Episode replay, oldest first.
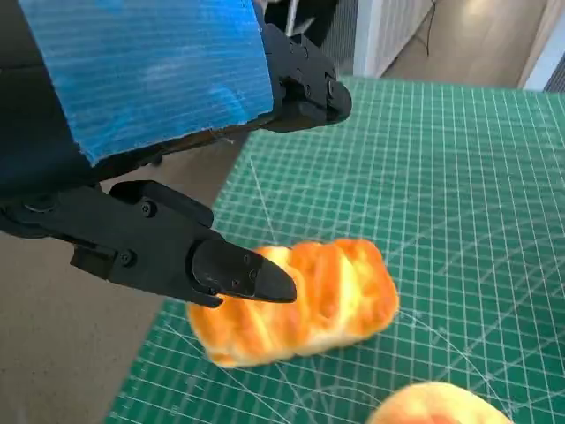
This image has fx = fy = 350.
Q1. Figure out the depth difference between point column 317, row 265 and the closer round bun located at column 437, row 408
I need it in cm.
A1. 4.5

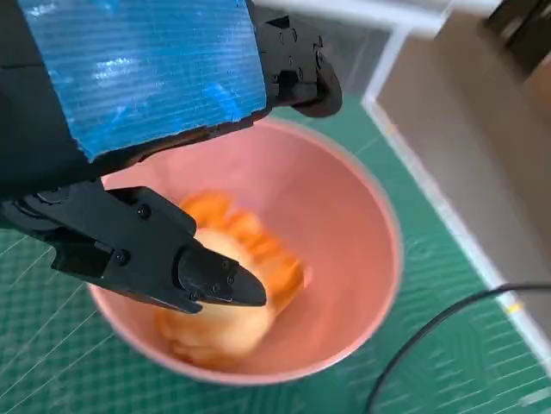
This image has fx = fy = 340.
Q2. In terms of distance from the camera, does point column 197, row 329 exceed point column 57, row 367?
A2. No

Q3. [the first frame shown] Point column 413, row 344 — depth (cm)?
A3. 20.2

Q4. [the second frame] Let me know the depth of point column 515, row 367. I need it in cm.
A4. 27.5

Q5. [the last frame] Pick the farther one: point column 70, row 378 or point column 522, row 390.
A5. point column 522, row 390

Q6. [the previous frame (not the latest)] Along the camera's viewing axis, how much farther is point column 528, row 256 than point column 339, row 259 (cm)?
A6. 4.3

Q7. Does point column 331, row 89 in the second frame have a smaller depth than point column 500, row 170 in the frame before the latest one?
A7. Yes

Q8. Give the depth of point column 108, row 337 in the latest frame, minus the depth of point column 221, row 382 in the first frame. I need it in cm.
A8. 4.5

